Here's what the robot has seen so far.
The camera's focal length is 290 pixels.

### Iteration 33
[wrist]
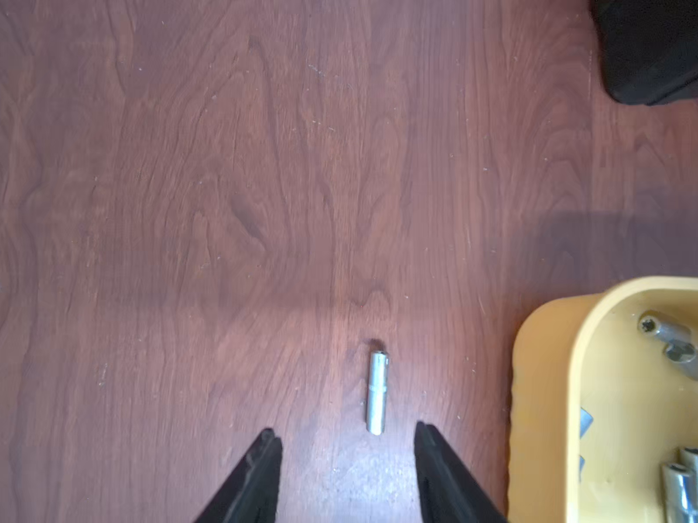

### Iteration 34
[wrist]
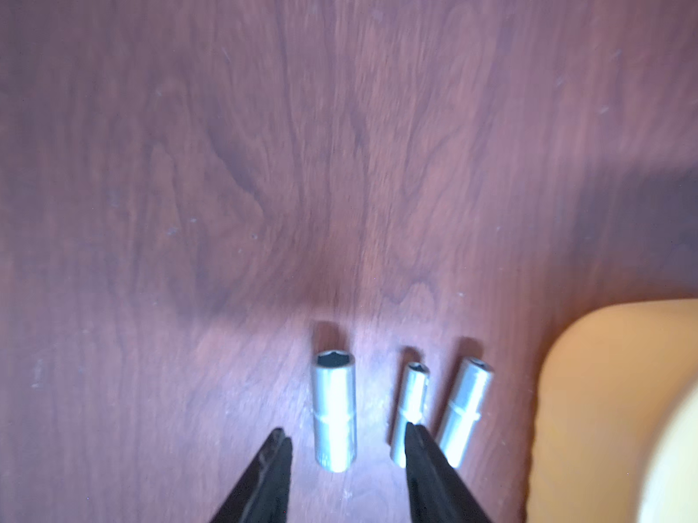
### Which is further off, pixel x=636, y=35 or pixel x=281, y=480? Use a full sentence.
Comparing how far pixel x=636, y=35 and pixel x=281, y=480 are from the camera, the farther is pixel x=636, y=35.

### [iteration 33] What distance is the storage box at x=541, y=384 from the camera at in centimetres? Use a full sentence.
In camera coordinates, the storage box at x=541, y=384 has a depth of 16.0 centimetres.

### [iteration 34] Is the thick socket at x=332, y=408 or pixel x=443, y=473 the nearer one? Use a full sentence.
From the camera's viewpoint, the closer of the thick socket at x=332, y=408 and pixel x=443, y=473 is pixel x=443, y=473.

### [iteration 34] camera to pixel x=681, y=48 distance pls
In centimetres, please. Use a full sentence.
Seen from the camera, pixel x=681, y=48 lies at a depth of 13.6 centimetres.

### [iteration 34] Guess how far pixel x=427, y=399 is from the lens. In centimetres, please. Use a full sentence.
Pixel x=427, y=399 lies at roughly 14.9 centimetres from the camera.

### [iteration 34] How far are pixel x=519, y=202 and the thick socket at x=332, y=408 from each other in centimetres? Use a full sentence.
The segment joining pixel x=519, y=202 and the thick socket at x=332, y=408 has a length of 12.4 centimetres.

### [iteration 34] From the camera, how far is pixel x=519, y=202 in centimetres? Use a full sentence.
Looking through the camera, pixel x=519, y=202 is about 14.0 centimetres away.

